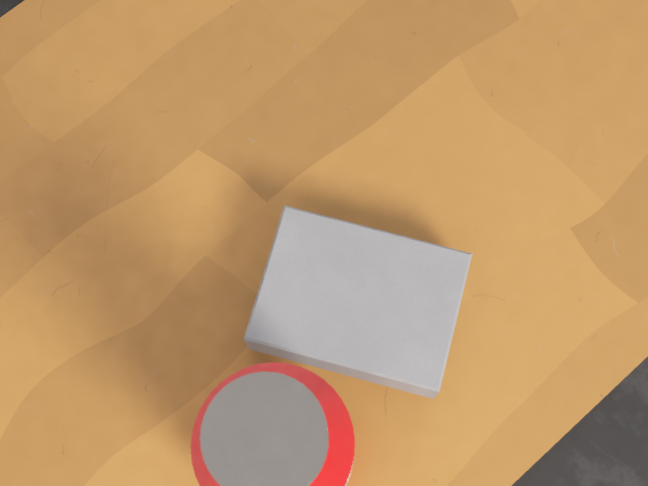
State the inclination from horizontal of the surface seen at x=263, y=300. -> 1 degree.
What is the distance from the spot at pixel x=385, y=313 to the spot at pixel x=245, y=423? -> 3.6 inches.
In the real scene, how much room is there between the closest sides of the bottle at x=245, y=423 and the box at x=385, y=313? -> 0.4 inches.
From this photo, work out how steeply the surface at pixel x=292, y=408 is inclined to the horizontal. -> 0 degrees.
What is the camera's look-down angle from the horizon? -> 73 degrees.
